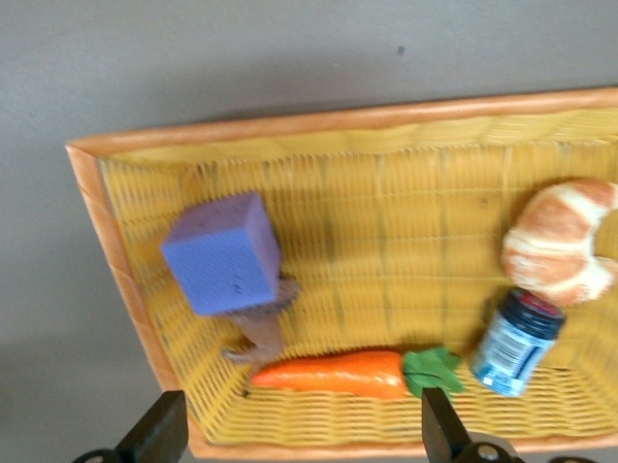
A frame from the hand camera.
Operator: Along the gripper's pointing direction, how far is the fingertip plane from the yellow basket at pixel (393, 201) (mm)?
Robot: 153 mm
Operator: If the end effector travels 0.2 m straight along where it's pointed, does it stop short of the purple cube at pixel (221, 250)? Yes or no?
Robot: no
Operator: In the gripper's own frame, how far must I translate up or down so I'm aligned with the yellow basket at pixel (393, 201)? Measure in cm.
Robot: up by 7.9 cm
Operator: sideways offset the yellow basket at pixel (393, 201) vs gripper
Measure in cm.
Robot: right by 5.9 cm
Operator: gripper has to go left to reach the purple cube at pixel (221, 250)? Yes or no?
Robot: yes
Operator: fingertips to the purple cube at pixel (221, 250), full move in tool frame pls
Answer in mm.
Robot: left by 60 mm, then up by 48 mm, then forward by 102 mm
